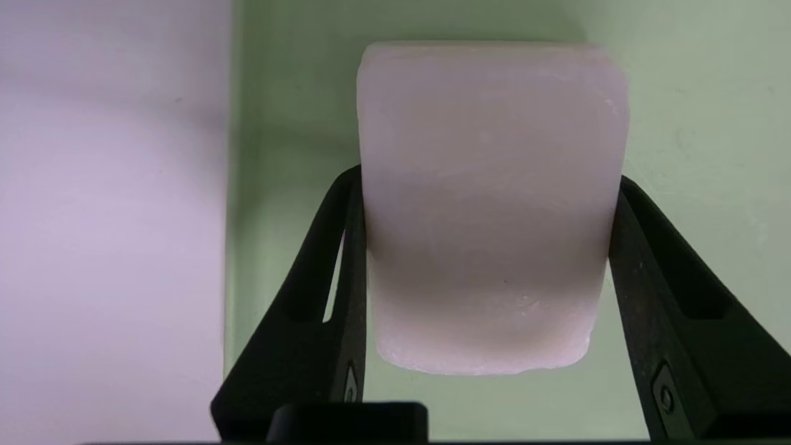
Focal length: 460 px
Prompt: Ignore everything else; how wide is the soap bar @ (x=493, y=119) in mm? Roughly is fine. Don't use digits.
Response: sixty-one millimetres

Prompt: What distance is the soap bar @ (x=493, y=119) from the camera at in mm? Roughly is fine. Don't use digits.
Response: one hundred three millimetres

